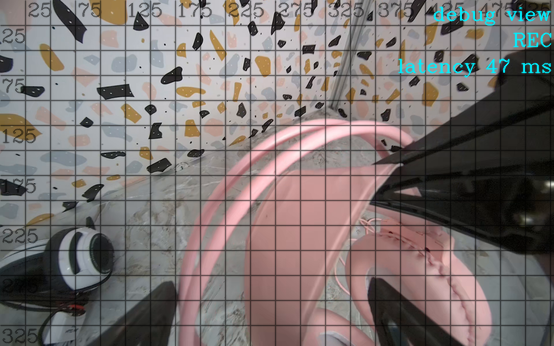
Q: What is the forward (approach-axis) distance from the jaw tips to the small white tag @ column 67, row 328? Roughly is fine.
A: 10 cm.
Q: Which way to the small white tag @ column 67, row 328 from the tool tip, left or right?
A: Left.
